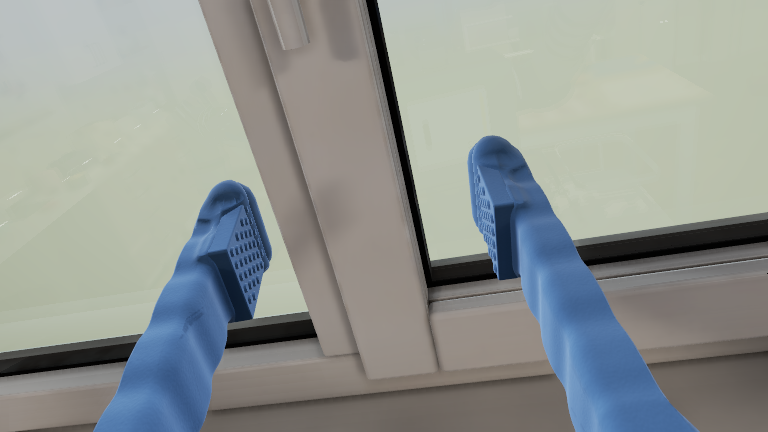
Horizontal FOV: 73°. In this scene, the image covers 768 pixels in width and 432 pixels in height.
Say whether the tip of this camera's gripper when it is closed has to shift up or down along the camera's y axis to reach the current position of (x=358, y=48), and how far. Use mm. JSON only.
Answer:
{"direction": "up", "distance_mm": 94}

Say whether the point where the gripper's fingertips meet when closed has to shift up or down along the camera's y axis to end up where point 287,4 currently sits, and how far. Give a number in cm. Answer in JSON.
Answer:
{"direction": "up", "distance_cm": 9.7}

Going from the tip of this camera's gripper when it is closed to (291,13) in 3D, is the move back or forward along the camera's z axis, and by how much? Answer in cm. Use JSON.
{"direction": "forward", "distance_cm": 7.3}

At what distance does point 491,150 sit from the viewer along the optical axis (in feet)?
0.522

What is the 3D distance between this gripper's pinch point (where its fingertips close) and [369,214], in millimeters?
179

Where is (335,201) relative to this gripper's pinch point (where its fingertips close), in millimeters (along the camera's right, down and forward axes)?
(-27, -6, 175)

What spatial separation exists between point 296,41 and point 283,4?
0.058ft

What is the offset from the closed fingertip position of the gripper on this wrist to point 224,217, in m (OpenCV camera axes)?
(-0.042, 0.004, -0.019)

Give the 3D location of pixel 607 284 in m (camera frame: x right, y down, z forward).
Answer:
(0.166, 0.051, 0.384)

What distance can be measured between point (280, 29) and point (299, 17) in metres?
0.011

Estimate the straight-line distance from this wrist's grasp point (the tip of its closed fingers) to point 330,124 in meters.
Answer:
0.161

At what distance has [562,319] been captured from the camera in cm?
10.2

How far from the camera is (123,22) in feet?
1.288

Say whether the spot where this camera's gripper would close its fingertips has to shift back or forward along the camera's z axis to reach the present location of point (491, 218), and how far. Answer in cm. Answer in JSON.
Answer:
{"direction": "back", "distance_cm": 3.6}

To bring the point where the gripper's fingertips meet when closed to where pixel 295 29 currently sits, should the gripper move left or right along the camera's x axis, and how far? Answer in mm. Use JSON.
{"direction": "left", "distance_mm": 37}

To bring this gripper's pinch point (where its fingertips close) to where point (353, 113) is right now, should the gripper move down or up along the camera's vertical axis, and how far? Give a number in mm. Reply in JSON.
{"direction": "up", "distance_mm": 59}

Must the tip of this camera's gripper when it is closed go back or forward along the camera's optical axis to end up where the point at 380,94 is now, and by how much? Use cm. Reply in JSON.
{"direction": "forward", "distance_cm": 14.5}

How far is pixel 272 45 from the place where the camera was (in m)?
0.304

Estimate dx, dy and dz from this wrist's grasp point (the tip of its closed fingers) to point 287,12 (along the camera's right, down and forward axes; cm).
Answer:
(-4.0, -9.4, 7.3)
